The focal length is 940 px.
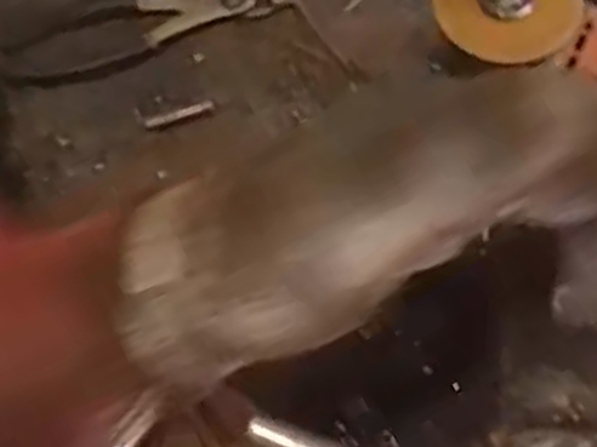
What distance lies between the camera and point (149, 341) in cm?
27.1

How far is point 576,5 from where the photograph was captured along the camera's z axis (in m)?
0.51

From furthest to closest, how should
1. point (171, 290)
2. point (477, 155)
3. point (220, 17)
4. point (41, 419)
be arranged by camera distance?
point (220, 17)
point (41, 419)
point (171, 290)
point (477, 155)

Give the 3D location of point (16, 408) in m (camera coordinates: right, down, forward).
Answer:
(-0.089, 0.059, 0.302)

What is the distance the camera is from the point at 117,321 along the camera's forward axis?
27.0cm

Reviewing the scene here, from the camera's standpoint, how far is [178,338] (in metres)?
0.27

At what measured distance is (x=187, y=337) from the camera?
27.1cm

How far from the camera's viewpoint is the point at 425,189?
0.23m

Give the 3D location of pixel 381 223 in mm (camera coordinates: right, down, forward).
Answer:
(20, 0, 228)

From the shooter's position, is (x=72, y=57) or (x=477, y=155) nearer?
(x=477, y=155)

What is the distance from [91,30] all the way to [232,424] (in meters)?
0.29

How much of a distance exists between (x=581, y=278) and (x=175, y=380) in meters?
0.15

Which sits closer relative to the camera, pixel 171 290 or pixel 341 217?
pixel 341 217

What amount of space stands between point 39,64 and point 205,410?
0.27 metres

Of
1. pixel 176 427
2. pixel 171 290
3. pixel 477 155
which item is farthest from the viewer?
pixel 176 427

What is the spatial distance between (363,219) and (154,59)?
41.3cm

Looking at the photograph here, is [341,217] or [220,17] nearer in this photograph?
[341,217]

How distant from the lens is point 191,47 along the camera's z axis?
61.5 cm

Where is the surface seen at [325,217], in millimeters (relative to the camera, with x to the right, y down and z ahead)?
(7, -2, 232)

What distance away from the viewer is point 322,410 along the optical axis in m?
0.52

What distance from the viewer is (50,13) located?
24.91 inches

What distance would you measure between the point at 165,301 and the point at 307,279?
0.05 m

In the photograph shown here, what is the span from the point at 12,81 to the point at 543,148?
47.3cm
